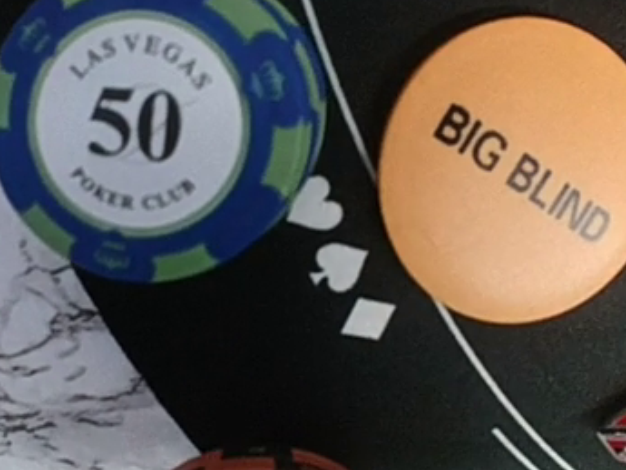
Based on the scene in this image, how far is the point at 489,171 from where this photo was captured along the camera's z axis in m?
0.090

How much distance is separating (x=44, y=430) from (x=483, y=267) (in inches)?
3.42

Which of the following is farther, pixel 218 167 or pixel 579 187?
pixel 579 187

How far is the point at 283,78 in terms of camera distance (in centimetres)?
6.9

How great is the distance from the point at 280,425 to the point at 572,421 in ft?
0.188

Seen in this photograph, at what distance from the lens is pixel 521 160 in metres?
0.090

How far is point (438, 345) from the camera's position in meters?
0.103

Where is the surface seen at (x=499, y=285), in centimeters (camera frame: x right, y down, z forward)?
(3.0, 0.8, 9.6)

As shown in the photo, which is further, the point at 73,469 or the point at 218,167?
the point at 73,469

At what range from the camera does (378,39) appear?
0.088 metres

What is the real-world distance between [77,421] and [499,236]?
0.083m

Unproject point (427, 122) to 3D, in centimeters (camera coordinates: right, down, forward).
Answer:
(1.7, -1.6, 8.8)

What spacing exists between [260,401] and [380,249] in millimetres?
34

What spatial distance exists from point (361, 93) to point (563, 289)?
0.152 feet

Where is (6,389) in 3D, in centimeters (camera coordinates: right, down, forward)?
(-5.8, 3.0, 10.5)

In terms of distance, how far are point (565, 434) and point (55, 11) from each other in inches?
4.49

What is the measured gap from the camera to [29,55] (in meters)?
0.066

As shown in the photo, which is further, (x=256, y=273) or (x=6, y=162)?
(x=256, y=273)

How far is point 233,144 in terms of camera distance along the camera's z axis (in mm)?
71

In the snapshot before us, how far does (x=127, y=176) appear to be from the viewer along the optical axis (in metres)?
0.072

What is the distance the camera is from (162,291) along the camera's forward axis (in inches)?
3.83
